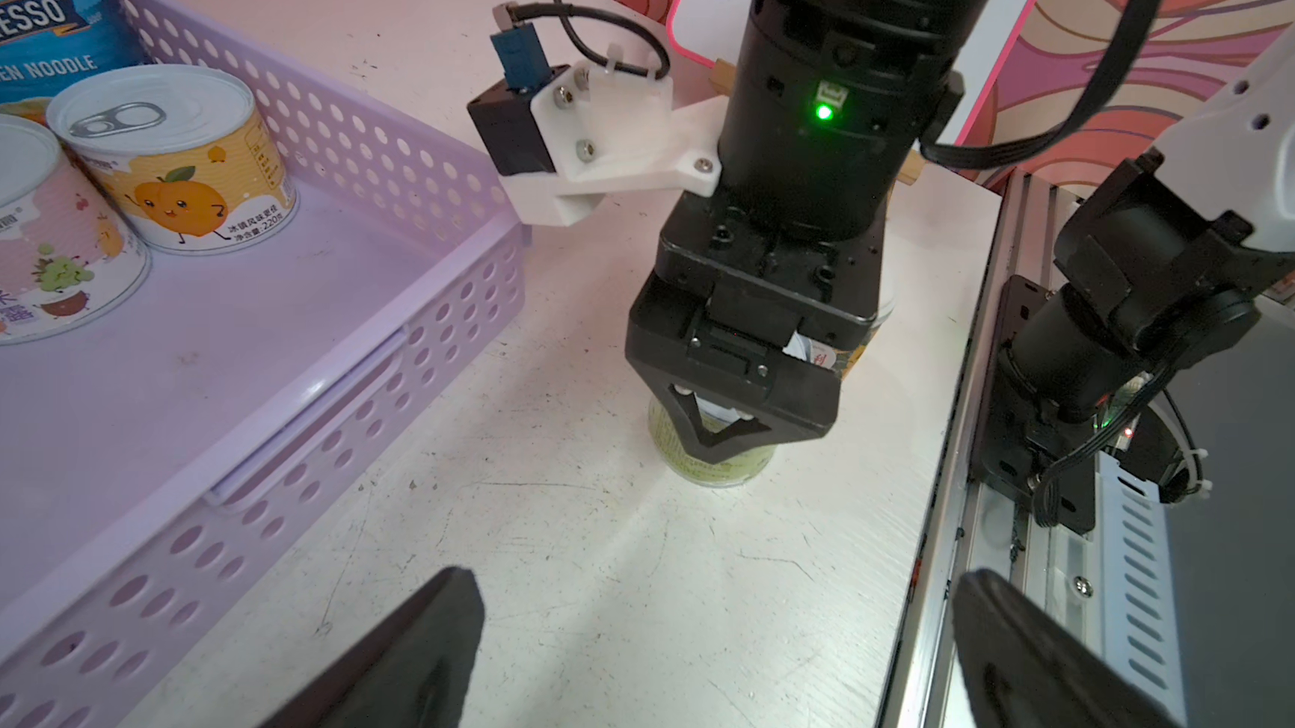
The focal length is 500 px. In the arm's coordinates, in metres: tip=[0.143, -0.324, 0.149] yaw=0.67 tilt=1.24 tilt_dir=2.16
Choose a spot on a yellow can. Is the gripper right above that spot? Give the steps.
Yellow can: at (167, 132)
Where the gripper would land: (640, 714)
Error right in the image ≈ -0.256 m
Error up in the image ≈ 0.199 m
Image right, in the arm's axes = (cos(yaw), sin(yaw)) = (cos(0.67), sin(0.67)) = (0.784, 0.621)
Image up, in the arm's axes = (-sin(yaw), cos(yaw)) = (-0.621, 0.784)
Move = error right × image right + error up × image up = -0.256 × (0.784, 0.621) + 0.199 × (-0.621, 0.784) = (-0.324, -0.003) m
New position = tip + move = (0.143, -0.324) + (-0.324, -0.003) = (-0.181, -0.327) m
Distance to move = √((-0.324)² + (-0.003)²) = 0.324 m
Lined up (within 0.02 m)? 0.324 ≥ 0.02, so no
